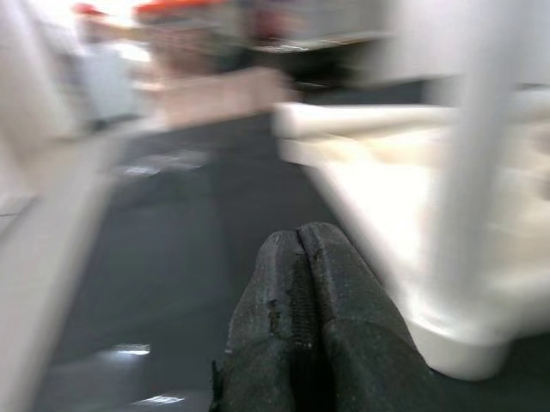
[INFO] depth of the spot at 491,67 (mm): 116
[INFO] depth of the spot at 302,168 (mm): 457
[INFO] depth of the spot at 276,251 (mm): 80
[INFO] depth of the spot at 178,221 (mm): 382
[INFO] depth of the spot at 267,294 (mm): 67
